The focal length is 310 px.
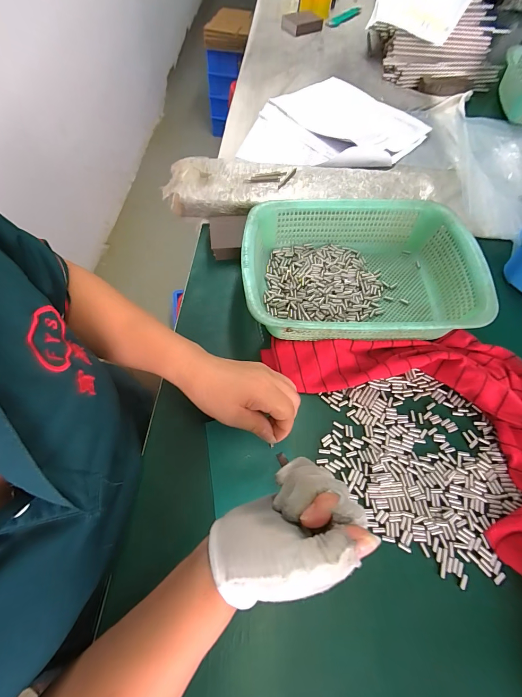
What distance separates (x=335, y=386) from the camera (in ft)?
1.28

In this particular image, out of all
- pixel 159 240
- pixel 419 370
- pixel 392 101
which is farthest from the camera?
pixel 159 240

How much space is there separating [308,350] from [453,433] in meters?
0.20

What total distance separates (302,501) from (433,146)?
0.77m

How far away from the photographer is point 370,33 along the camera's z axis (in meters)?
0.84

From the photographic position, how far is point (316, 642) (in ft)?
0.94

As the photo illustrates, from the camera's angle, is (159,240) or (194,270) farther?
(159,240)

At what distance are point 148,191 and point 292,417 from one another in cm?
166.1

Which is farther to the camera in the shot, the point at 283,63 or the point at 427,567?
the point at 283,63

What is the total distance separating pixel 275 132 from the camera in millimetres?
667

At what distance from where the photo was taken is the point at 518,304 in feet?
1.65

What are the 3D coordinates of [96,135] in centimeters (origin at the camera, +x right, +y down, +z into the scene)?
(-68.6, -88.3, 131.9)

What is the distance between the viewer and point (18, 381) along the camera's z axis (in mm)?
182

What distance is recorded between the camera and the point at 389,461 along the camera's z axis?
359mm

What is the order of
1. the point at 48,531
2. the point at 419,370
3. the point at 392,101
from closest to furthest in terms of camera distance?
1. the point at 48,531
2. the point at 419,370
3. the point at 392,101

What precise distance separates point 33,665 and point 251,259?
396 mm

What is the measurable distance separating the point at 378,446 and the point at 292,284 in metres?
0.24

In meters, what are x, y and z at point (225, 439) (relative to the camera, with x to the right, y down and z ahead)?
(-0.041, 0.107, 0.366)

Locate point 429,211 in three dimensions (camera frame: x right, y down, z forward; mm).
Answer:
(243, -197, 457)

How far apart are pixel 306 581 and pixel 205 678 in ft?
0.59

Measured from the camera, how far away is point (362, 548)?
18.8 centimetres

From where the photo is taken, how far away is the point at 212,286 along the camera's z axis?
46.5cm

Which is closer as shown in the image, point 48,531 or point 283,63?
point 48,531
